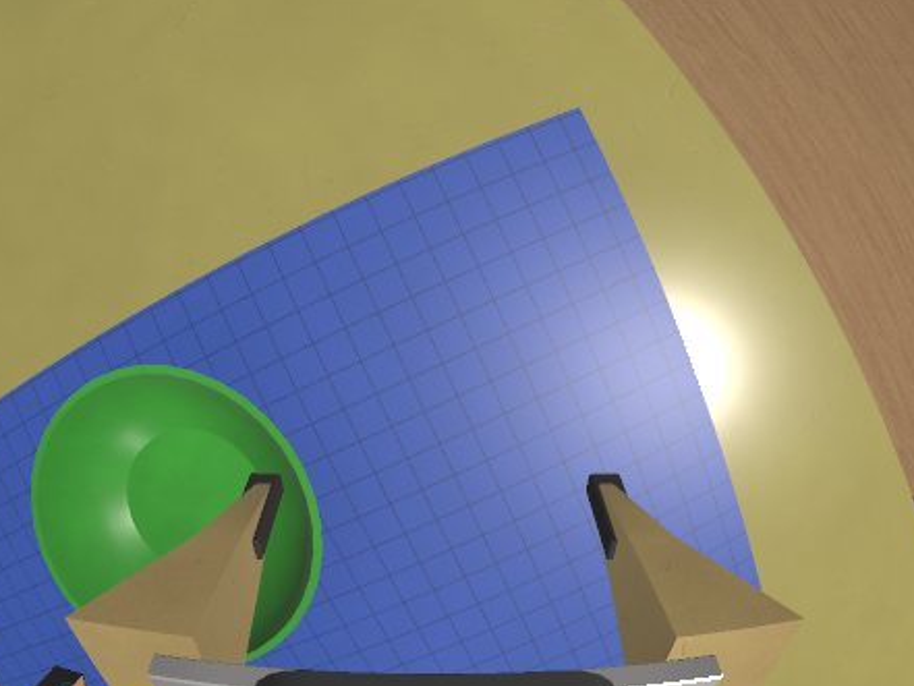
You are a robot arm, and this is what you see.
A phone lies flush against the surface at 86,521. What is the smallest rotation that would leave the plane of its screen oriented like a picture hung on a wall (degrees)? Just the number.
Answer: 39
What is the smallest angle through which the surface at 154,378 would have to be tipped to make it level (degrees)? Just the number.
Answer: 64
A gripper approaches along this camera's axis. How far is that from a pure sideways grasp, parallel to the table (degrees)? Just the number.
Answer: 86
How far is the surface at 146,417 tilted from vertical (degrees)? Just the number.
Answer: 50
